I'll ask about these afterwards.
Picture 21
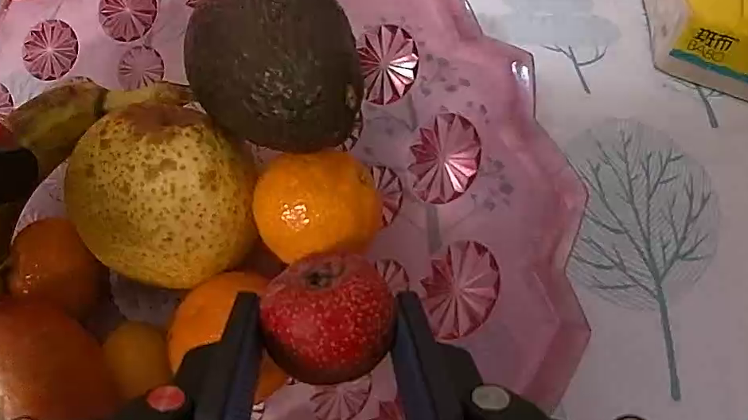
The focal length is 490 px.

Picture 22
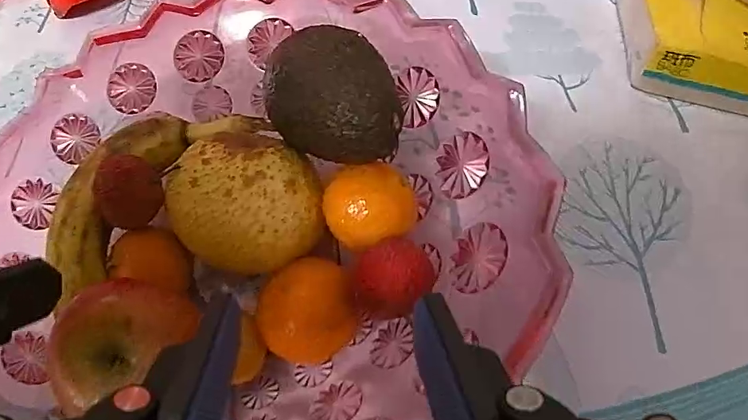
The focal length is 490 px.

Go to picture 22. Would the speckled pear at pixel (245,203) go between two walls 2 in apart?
no

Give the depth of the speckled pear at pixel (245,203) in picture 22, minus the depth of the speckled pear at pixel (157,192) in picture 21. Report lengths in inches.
2.1

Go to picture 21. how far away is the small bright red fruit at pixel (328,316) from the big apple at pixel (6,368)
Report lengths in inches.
3.3

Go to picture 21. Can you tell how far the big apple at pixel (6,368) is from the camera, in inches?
3.8

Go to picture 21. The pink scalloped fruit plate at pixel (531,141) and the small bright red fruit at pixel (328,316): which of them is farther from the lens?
pink scalloped fruit plate

